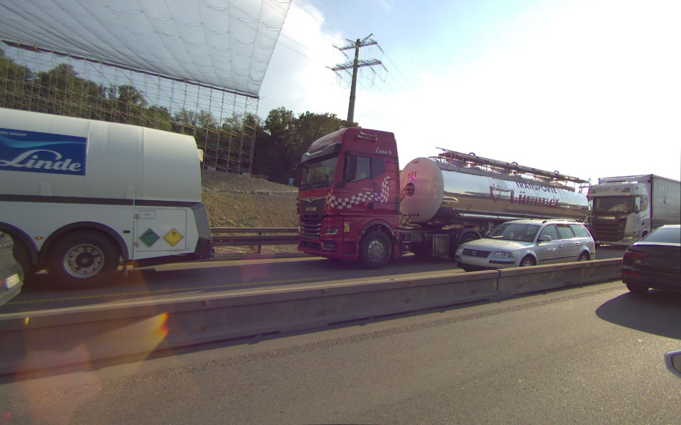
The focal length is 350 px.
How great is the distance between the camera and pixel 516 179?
1460 cm

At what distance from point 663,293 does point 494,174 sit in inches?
305

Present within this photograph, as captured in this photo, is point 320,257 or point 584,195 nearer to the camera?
point 320,257

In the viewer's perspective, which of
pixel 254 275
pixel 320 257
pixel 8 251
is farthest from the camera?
pixel 320 257

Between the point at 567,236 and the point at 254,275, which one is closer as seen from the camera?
the point at 254,275

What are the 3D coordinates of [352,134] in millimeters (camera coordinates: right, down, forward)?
(241, -2094, 9369)

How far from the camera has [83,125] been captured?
6660 mm

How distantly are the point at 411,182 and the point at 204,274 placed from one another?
278 inches

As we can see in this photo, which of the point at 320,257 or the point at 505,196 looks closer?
the point at 320,257

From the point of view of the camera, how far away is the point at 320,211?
925cm

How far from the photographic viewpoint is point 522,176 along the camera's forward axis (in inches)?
577

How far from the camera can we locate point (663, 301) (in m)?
6.29

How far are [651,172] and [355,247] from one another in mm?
20209

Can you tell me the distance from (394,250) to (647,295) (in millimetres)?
5528

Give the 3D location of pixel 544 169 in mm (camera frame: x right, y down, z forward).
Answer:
(8566, -1853, 14818)

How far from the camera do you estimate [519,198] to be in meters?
13.6

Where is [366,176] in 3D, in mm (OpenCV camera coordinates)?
(651, -1005, 9530)

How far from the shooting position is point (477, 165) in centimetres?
1313

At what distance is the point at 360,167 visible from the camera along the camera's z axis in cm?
989

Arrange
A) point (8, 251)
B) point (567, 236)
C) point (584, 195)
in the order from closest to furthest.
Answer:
point (8, 251) → point (567, 236) → point (584, 195)

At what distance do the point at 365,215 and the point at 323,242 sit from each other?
1.34 m

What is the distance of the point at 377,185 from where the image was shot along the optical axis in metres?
9.71

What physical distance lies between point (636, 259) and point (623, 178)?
55.0ft
